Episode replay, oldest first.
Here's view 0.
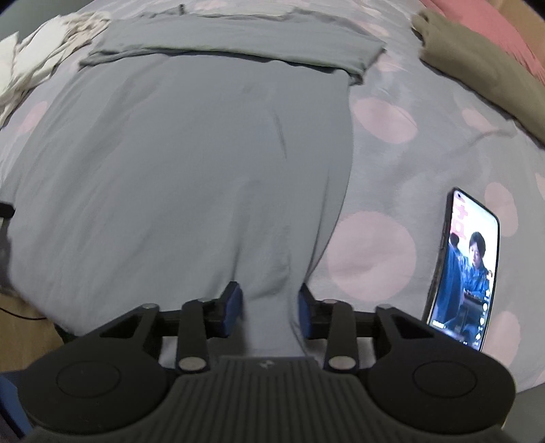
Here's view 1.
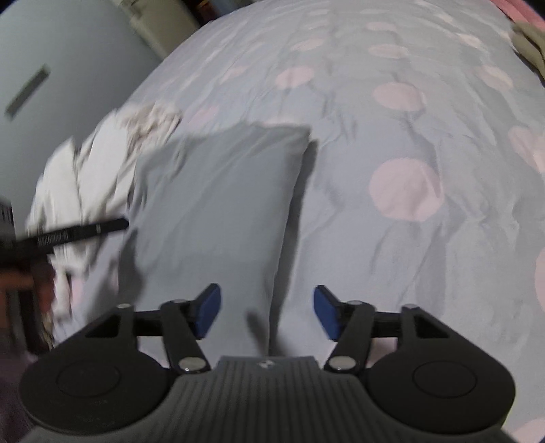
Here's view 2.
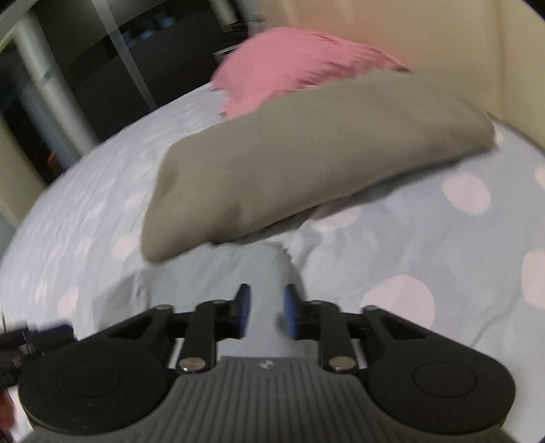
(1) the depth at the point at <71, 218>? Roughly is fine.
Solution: 65 centimetres
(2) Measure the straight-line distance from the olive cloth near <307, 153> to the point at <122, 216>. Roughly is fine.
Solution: 42 centimetres
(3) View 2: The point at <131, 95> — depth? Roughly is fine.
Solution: 186 centimetres
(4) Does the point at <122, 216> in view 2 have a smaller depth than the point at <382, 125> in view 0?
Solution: no
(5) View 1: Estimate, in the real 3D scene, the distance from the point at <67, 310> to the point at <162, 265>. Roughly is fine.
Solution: 28 centimetres
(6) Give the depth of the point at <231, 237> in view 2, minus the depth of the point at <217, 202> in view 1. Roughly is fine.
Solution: 4 centimetres
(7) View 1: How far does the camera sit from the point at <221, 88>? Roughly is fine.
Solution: 46 centimetres
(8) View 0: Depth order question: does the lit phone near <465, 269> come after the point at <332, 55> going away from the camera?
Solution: no
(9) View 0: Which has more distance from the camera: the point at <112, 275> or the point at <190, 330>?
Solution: the point at <112, 275>
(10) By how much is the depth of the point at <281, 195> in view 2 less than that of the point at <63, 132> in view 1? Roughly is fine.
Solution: 92 centimetres
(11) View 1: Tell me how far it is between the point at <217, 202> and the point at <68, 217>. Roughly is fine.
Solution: 32 centimetres
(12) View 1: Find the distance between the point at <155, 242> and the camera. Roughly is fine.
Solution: 30 centimetres
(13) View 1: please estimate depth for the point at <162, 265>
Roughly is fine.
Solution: 28 centimetres
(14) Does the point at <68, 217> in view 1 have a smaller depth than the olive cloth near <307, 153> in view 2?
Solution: no
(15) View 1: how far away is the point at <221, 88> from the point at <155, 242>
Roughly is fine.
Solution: 35 centimetres
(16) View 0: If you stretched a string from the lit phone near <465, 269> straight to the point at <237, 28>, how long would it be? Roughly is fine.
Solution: 41 centimetres
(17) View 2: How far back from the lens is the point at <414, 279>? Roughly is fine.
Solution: 21 centimetres
